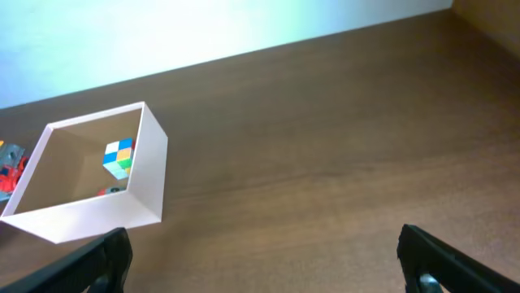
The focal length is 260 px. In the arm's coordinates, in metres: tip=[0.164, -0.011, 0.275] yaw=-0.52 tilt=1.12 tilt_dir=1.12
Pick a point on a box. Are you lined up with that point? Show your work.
Box: pixel (57, 208)
Where the gripper would land, going straight down: below the picture
Offset right in the picture ≈ -0.307 m
Offset up in the picture ≈ 0.123 m
Picture right, in the arm's axes = (cos(yaw), sin(yaw)) = (cos(-0.52), sin(-0.52)) = (0.868, -0.497)
Picture up, in the arm's axes = (-sin(yaw), cos(yaw)) = (0.497, 0.868)
Move = offset right * picture right + offset up * picture up = -0.307 * (0.868, -0.497) + 0.123 * (0.497, 0.868) = (-0.205, 0.259) m
New position = tip + move = (0.164, -0.011) + (-0.205, 0.259) = (-0.041, 0.248) m
Length of the move = sqrt((-0.205)^2 + 0.259^2) = 0.330 m
Lined up (within 0.02 m)? 0.330 >= 0.02, so no
